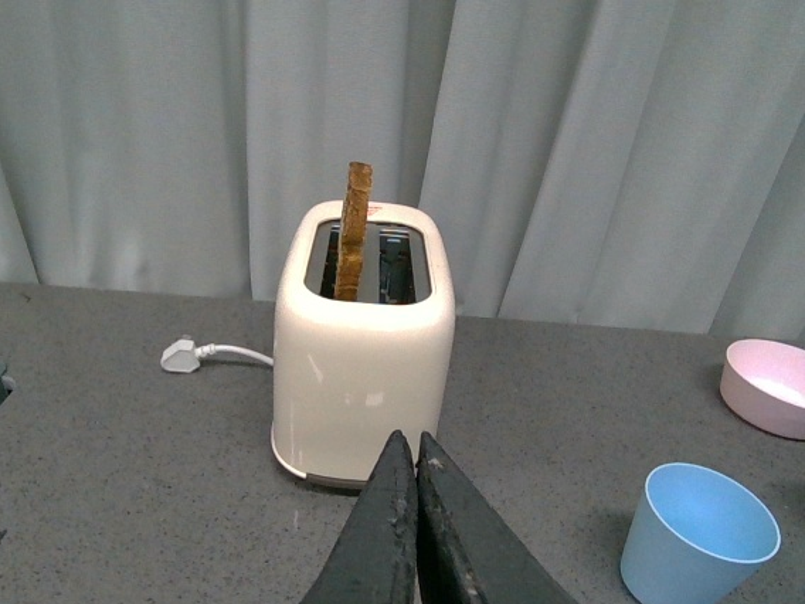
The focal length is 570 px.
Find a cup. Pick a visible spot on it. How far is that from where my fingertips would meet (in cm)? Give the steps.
Where the fingertips would meet: pixel (400, 468), depth ~ 10.2 cm
Cup: pixel (724, 535), depth ~ 37.4 cm
Ahead = object depth - fingertip depth = 37.4 - 10.2 = 27.2 cm
Right of the fingertips ~ 24.1 cm
Down from the fingertips ~ 10.3 cm
Straight-line distance = sqrt(ahead**2 + right**2 + down**2) = sqrt(27.2**2 + 24.1**2 + 10.3**2) = 37.8 cm
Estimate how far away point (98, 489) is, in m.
0.445
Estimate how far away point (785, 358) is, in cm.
61.2
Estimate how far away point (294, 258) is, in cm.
43.1
